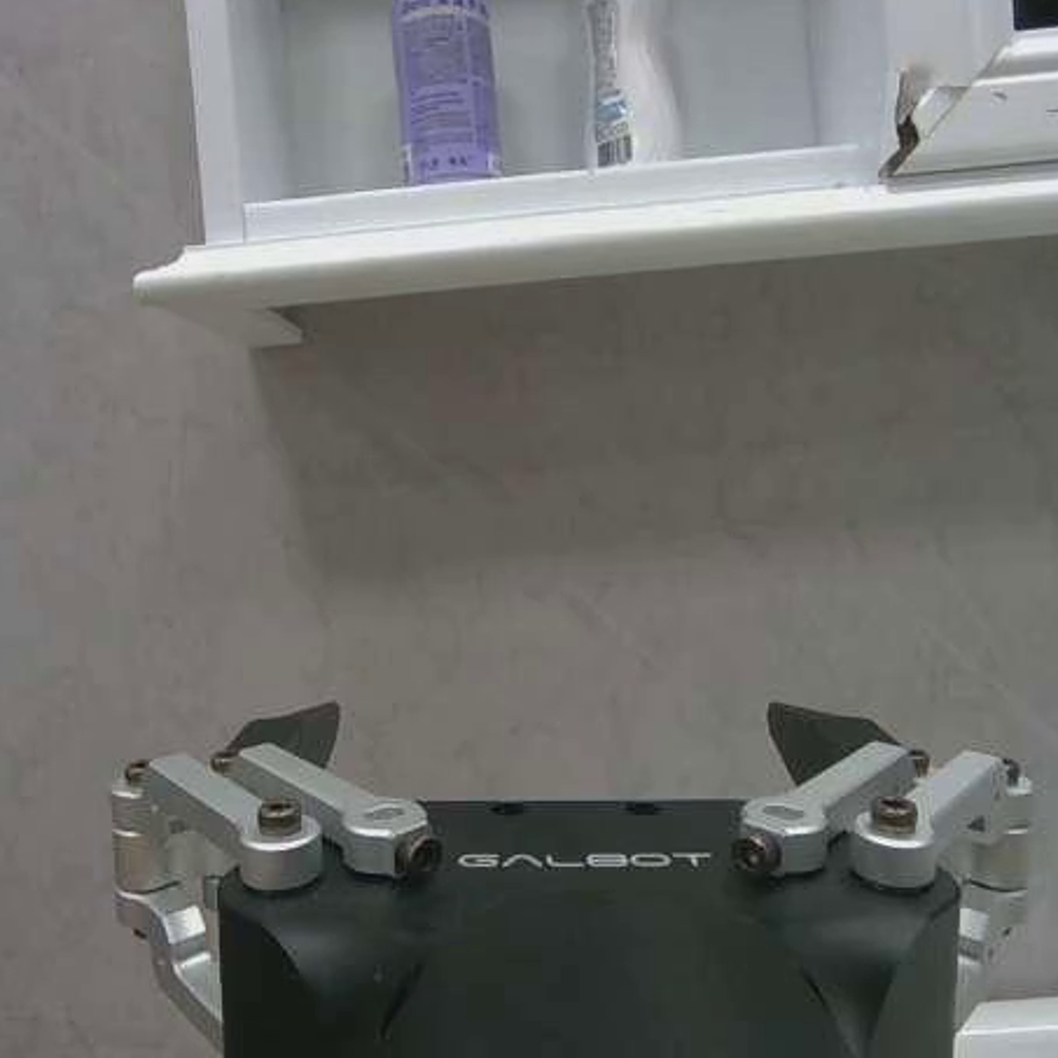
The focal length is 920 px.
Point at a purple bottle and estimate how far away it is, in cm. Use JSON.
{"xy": [444, 54], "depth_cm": 39.6}
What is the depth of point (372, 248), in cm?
36.3
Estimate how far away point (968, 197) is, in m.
0.35
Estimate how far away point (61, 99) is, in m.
0.49
